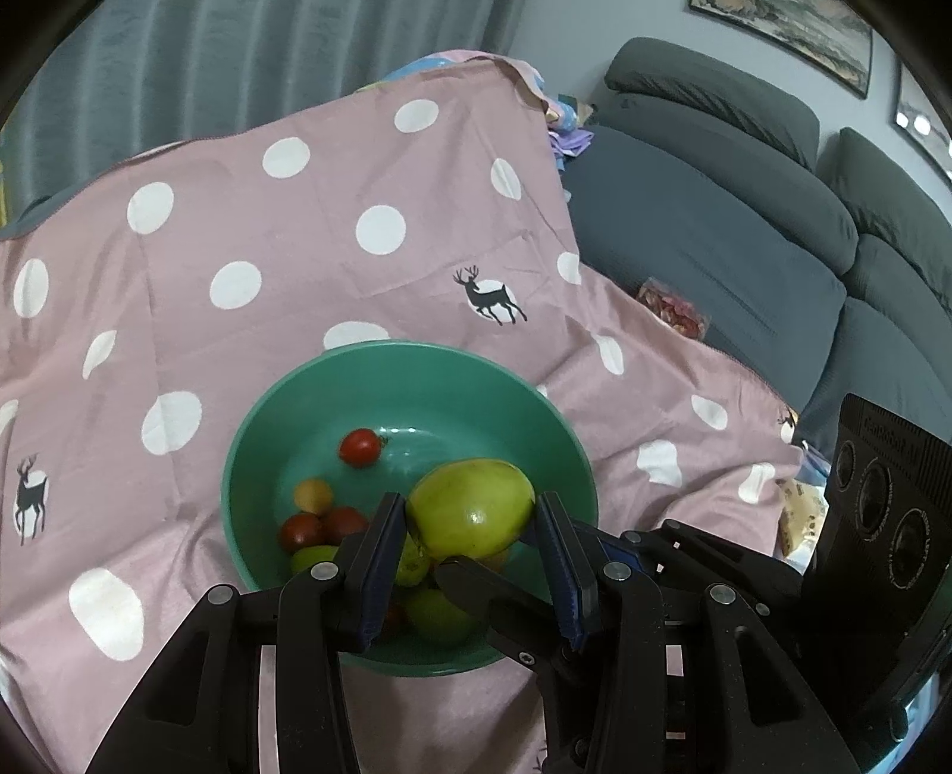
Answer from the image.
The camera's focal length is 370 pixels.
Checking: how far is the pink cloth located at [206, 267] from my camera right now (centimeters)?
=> Depth: 33.7cm.
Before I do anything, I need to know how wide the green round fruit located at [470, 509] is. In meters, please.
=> Around 0.040m across.
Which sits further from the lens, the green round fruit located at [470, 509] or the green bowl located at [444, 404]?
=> That's the green bowl.
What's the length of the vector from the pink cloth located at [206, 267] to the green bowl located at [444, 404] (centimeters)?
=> The distance is about 35.2cm.
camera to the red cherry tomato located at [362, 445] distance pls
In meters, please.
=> Depth: 0.251m.
